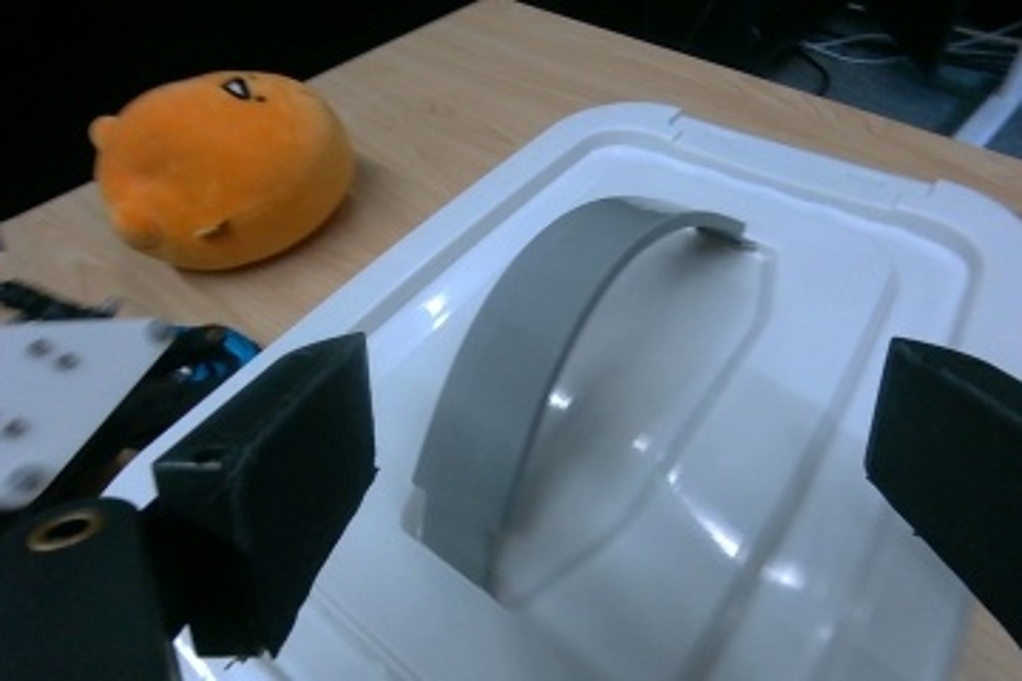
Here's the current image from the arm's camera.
Question: Does the plush stretch wider than 10 centimeters?
Answer: yep

Question: Find the real distance, not the image one, between the handle located at column 512, row 358 and the plush located at column 222, row 171. I need it in centimeters.
Answer: approximately 29.6 centimeters

Question: I'm trying to tell which is farther from the camera, the handle or the plush.
Answer: the plush

